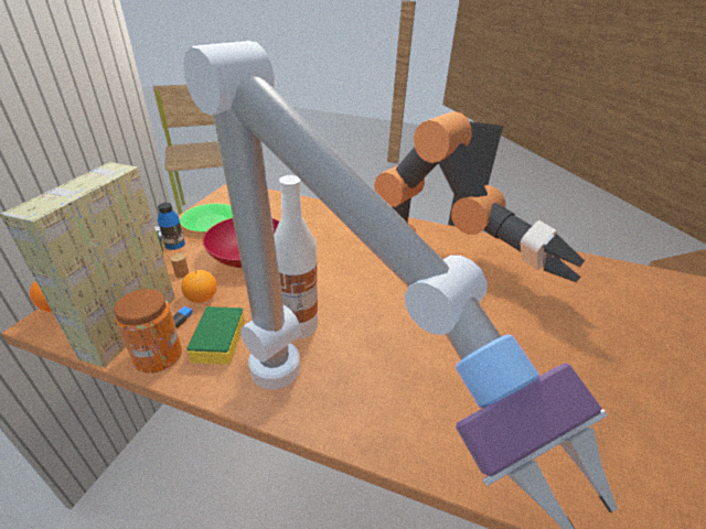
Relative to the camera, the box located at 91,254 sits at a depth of 60.7 cm.
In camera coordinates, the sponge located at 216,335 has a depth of 69.9 cm.
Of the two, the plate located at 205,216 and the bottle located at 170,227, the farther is the plate.
